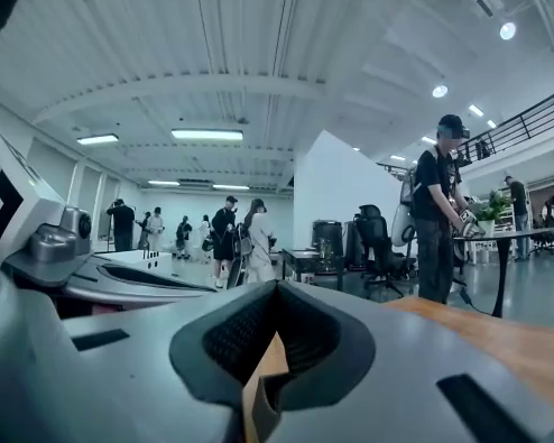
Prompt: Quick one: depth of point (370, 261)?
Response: Estimated at 185.9 centimetres.

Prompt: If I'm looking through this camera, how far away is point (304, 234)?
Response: Depth: 327.2 centimetres.

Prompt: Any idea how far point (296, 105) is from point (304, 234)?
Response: About 227.7 centimetres, straight-line.

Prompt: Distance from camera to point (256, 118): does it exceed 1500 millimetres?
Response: yes

